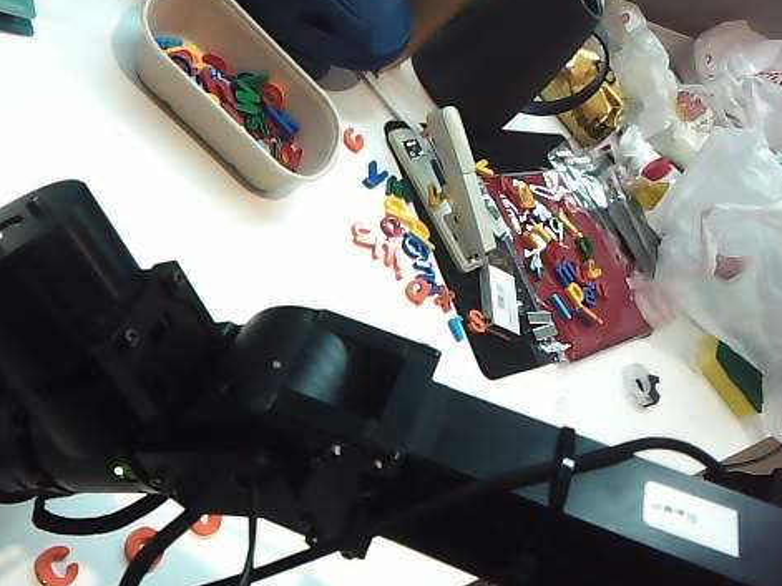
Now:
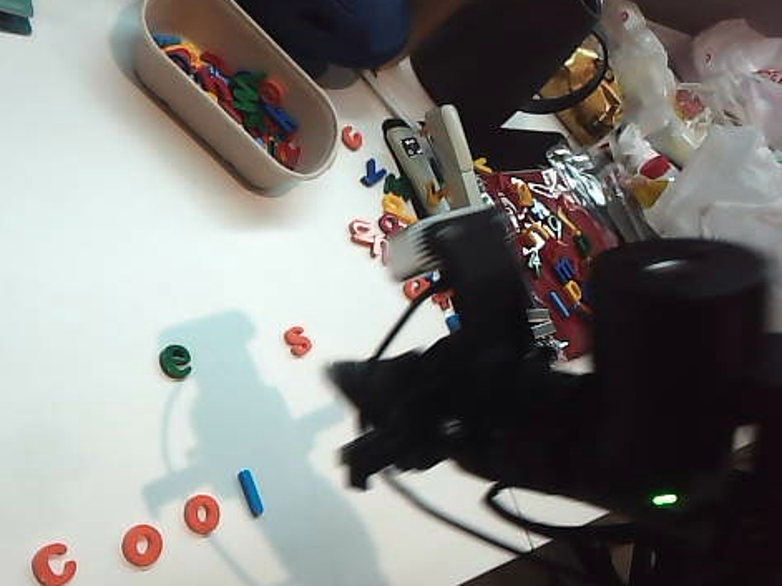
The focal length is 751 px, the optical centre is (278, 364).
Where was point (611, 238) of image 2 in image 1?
[613, 239]
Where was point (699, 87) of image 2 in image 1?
[701, 88]
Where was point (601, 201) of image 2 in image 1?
[603, 203]
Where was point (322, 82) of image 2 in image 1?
[324, 83]
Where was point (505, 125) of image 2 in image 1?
[506, 127]
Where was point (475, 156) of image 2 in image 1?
[477, 158]
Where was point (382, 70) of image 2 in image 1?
[384, 72]
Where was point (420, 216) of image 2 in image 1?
[422, 218]
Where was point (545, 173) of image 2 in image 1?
[546, 175]
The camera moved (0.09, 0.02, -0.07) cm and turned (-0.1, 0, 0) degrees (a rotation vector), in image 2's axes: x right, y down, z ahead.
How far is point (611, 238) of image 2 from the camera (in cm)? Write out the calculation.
Match in image 1: (613, 239)
Lens distortion: small
With the camera's turn undone = (613, 239) rotated by (0.1, 0, 0) degrees = (613, 238)
Shift in x = 613 - 611 = 2 px, too small to triangulate
Depth ~ 97.2 cm
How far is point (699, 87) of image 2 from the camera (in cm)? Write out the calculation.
Match in image 1: (701, 88)
Lens distortion: small
With the camera's turn undone = (701, 88) rotated by (0.1, 0, 0) degrees = (701, 87)
Shift in x = 701 - 699 = 2 px, too small to triangulate
Depth ~ 121.5 cm
